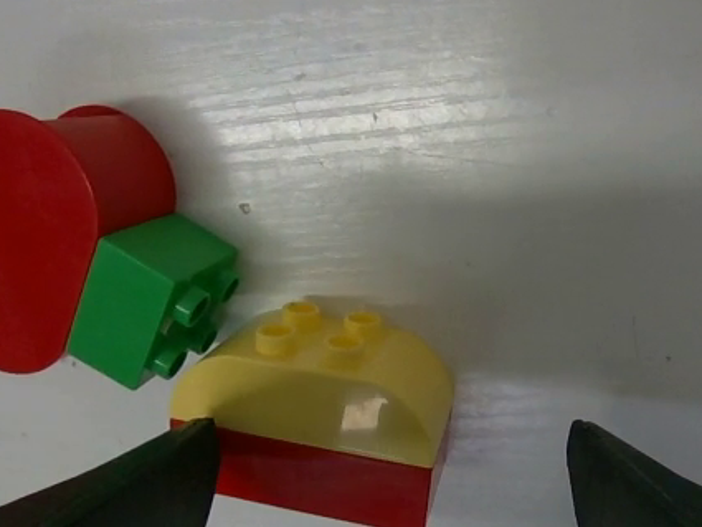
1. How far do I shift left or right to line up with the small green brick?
Left by 1.9 inches
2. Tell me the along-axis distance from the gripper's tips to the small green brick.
Approx. 0.7 inches
